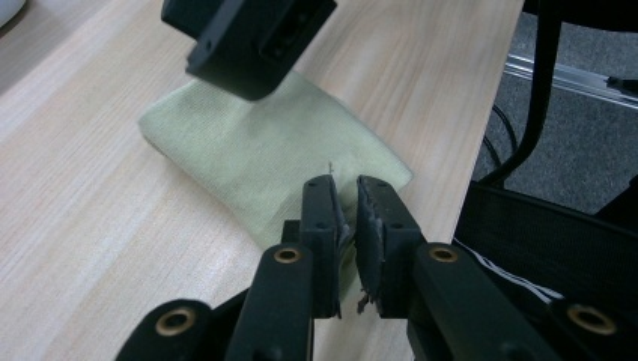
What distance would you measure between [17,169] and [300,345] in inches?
6.28

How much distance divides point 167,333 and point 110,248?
3.64 inches

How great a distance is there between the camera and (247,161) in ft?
0.34

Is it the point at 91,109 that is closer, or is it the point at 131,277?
the point at 131,277

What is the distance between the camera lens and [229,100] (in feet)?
0.37

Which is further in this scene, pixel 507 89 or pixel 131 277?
pixel 507 89

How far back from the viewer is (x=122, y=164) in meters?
0.14

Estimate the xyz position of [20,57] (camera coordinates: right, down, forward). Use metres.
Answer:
(-0.153, -0.063, 0.166)

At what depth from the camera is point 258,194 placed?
0.345 ft

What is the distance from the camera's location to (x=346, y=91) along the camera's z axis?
154 mm

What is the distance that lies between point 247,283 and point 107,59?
0.14 meters

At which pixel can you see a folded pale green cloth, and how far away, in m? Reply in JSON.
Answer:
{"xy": [271, 158], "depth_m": 0.107}

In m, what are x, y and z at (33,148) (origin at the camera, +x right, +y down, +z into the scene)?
(-0.126, -0.014, 0.143)

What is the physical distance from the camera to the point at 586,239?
28.3cm

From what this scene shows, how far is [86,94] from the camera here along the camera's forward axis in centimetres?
15.6

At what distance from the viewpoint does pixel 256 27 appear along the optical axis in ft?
0.32

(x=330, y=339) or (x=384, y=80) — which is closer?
(x=330, y=339)

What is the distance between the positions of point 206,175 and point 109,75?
0.10 meters
